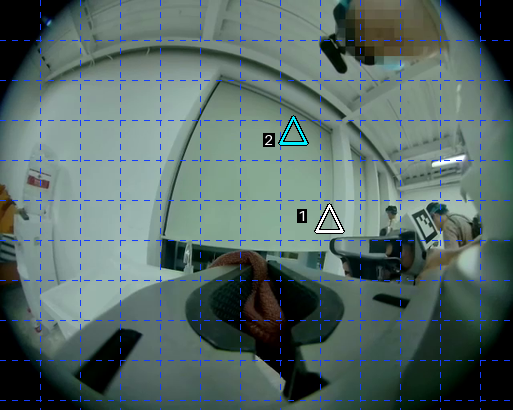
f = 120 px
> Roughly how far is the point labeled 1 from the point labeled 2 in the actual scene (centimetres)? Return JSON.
{"estimate_cm": 102.7}
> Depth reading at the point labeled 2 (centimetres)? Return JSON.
{"estimate_cm": 113.6}
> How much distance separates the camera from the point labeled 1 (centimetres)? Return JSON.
{"estimate_cm": 121.2}
